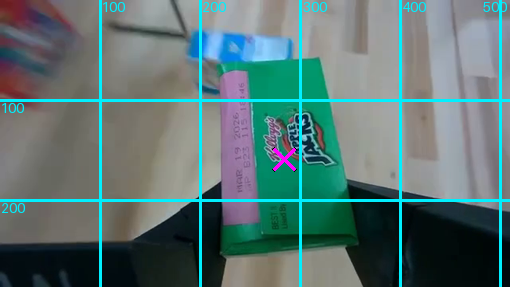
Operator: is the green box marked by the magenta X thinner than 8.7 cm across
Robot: yes
